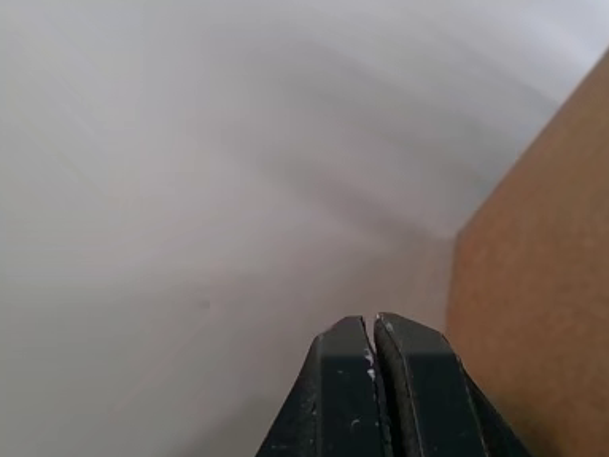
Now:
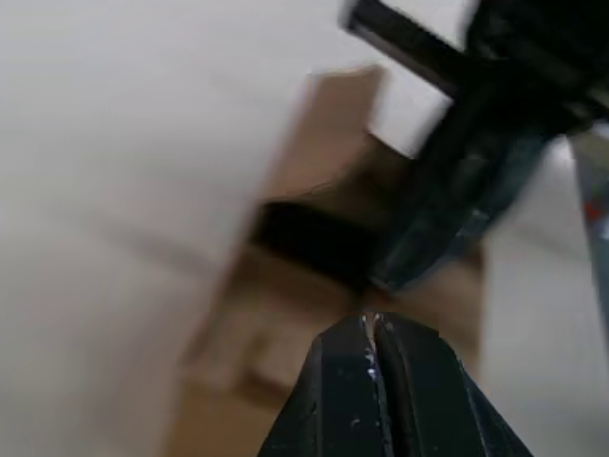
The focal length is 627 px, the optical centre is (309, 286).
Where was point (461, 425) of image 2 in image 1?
on the gripper
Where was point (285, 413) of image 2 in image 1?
on the gripper
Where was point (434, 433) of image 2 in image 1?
on the gripper
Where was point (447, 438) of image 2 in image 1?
on the gripper
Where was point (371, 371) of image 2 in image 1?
on the gripper
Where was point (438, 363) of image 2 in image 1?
on the gripper
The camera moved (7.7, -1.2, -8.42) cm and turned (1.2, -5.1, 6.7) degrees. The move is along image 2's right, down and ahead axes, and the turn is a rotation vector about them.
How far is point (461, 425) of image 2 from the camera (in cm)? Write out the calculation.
In image 1: it moves with the camera, so can't triangulate
Depth ≈ 6.5 cm
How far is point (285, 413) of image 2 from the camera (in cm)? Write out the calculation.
In image 1: it moves with the camera, so can't triangulate
Depth ≈ 7.2 cm
